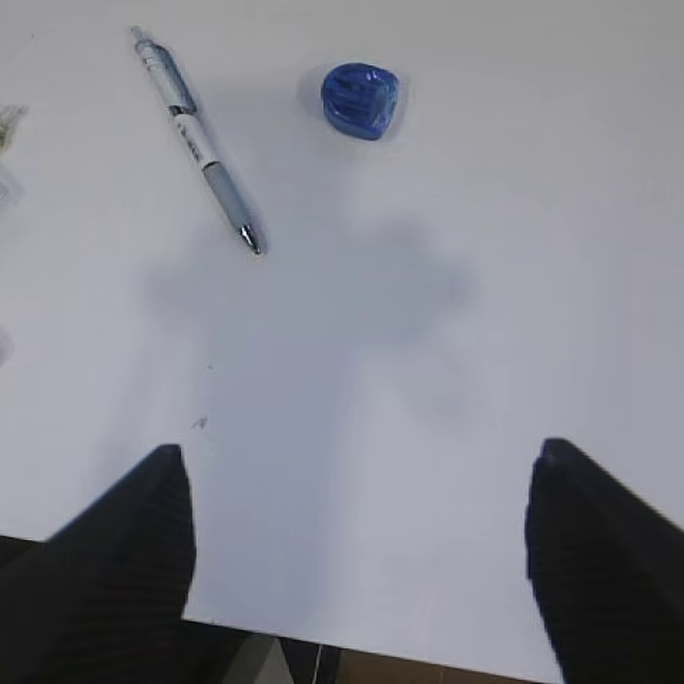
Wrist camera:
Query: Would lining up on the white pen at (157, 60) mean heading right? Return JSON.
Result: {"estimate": false}
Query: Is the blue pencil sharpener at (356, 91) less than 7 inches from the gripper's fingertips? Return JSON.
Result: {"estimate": false}
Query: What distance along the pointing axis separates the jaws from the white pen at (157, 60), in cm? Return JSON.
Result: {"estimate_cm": 31.9}
